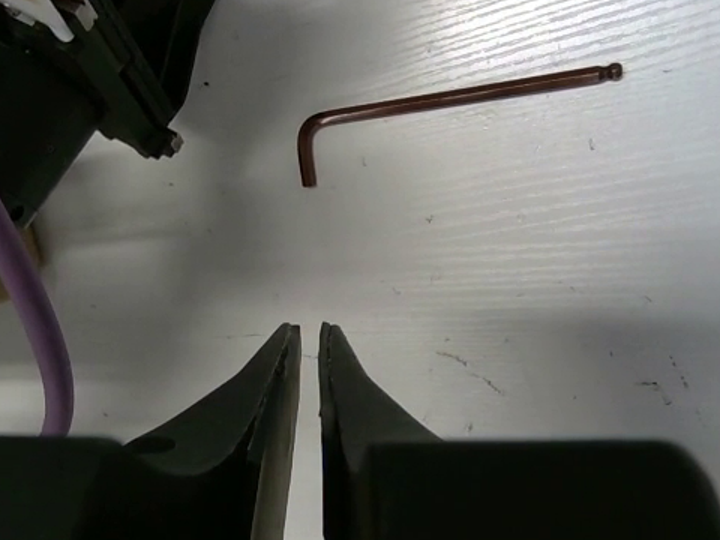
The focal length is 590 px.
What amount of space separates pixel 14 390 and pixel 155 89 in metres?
0.317

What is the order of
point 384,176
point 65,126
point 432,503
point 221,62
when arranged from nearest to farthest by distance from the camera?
point 432,503 → point 65,126 → point 384,176 → point 221,62

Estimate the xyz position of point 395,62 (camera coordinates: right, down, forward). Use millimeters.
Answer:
(16, -93, 263)

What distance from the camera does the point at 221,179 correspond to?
1.033 feet

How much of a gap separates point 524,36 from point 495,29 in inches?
0.48

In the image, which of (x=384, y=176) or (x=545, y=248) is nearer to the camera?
(x=545, y=248)

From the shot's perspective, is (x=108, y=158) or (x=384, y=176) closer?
(x=384, y=176)

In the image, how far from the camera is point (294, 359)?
11.7 centimetres

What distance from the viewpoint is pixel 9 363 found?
43.3cm

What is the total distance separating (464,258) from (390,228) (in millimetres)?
38

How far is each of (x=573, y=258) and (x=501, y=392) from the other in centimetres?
7.1

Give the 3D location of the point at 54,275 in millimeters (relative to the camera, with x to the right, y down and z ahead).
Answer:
(-208, 4, 389)

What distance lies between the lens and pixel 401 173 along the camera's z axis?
0.273 m

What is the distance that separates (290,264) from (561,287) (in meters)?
0.135

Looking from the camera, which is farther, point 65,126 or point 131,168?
point 131,168

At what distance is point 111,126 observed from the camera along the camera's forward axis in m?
0.239

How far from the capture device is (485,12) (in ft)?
0.796

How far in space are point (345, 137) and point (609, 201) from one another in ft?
0.393

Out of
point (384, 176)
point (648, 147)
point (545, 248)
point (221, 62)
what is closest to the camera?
point (648, 147)

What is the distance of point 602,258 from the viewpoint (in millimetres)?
246

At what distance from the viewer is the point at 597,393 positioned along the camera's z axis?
0.259 m

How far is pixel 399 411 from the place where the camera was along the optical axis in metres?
0.092

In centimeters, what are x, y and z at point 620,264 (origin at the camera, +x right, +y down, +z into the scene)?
(10.6, -0.2, 24.4)
